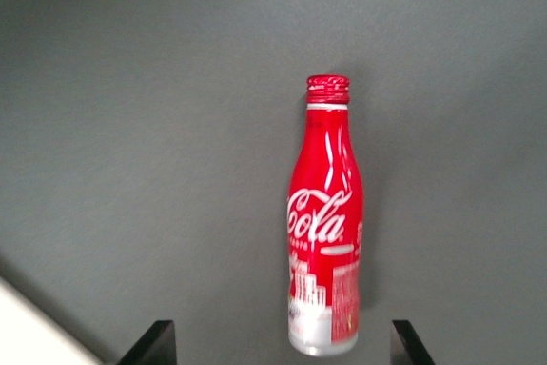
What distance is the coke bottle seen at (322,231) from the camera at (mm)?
about 229 mm
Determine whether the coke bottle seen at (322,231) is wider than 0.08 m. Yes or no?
no
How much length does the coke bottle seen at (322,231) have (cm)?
about 18 cm
